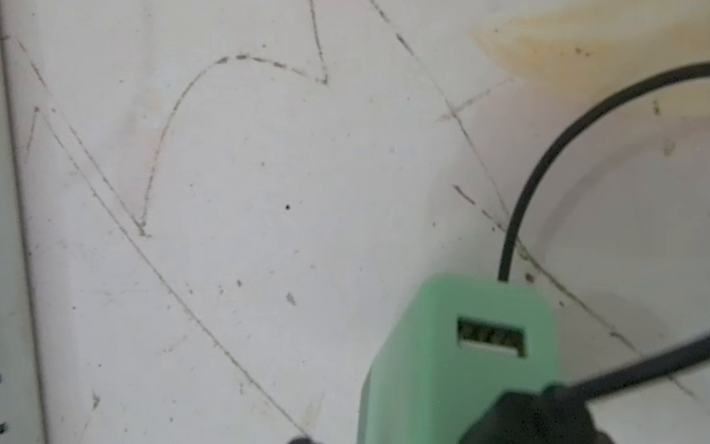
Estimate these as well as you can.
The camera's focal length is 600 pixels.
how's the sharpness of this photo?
a bit soft and blurry
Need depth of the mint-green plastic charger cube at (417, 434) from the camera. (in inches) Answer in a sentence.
The camera is separated from the mint-green plastic charger cube at (417, 434) by 3.4 inches.
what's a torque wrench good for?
it lets you tighten a bolt or nut to a specific torque.
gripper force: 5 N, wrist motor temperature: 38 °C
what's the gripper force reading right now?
the gripper force is reading 5 N.
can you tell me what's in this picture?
a mint-green plastic block with a usb-style port sits on a scuffed white surface with thin dark lines on it, with black cables nearby.
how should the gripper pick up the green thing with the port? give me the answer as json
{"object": "green block with a port", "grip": "hold it gently by its plastic sides", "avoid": "pulling on the black cables or poking into the port"}
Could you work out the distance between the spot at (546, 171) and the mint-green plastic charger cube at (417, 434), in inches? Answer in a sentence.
The mint-green plastic charger cube at (417, 434) lies at a distance from the spot at (546, 171) of about 2.5 inches.
